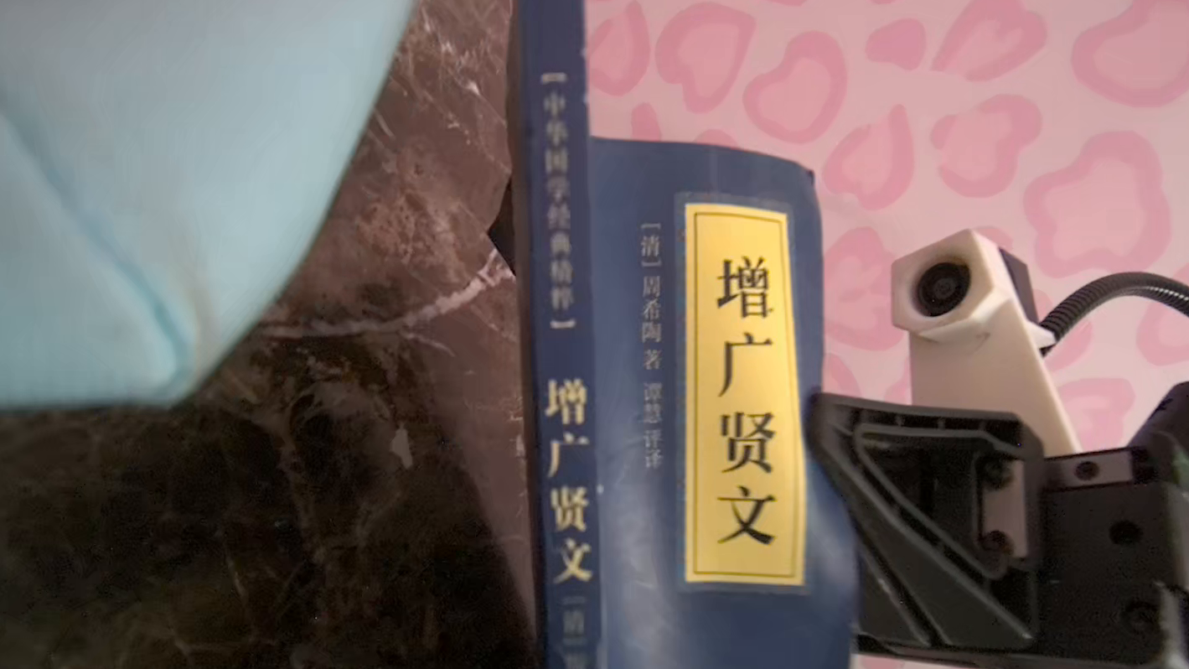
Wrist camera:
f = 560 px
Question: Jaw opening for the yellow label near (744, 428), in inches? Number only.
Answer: 1.2

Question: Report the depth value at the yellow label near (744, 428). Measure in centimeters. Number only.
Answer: 14.4

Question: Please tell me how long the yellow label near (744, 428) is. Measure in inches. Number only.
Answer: 3.6

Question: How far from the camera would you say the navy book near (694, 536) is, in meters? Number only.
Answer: 0.139

